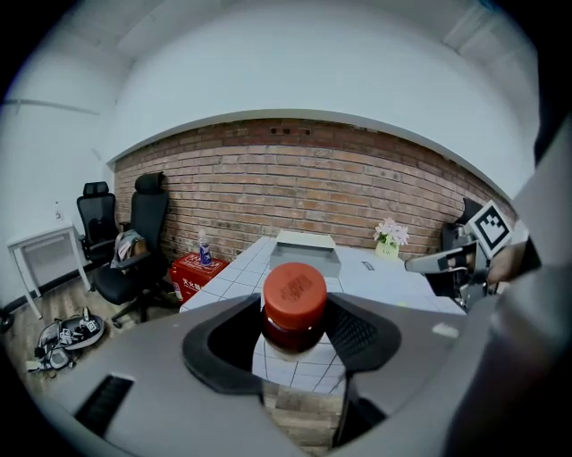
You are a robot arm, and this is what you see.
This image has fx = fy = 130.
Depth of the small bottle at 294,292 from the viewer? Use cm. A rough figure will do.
8

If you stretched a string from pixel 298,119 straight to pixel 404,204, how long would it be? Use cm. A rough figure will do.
80

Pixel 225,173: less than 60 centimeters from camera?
No

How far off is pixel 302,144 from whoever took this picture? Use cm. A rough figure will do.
67

